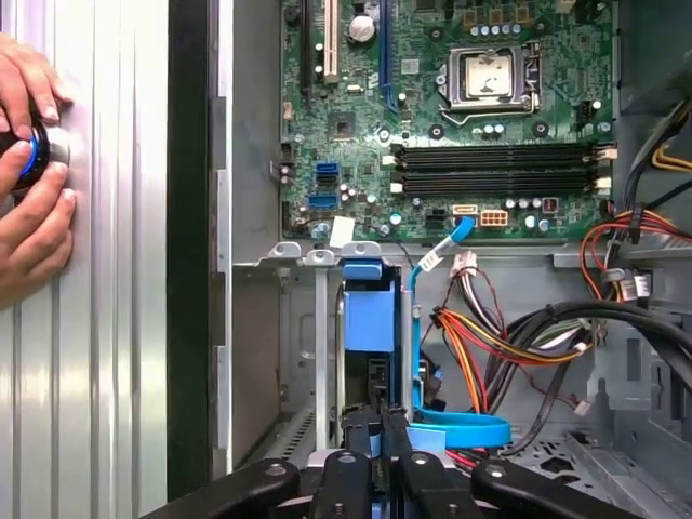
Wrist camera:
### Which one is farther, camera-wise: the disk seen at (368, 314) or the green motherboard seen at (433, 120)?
The green motherboard.

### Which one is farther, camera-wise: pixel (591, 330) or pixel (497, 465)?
Pixel (591, 330).

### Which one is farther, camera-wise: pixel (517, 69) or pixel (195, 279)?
Pixel (517, 69).

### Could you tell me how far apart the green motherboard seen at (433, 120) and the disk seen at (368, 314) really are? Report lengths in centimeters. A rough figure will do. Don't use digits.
Twenty centimetres.

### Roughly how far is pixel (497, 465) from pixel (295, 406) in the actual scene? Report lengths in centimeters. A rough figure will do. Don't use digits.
Twenty-six centimetres.

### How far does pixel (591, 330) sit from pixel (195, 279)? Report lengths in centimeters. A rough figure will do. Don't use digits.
Twenty-four centimetres.

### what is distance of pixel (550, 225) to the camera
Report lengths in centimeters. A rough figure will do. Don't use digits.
Thirty-one centimetres.

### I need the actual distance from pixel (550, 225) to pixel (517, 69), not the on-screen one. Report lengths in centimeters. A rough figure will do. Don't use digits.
Twelve centimetres.

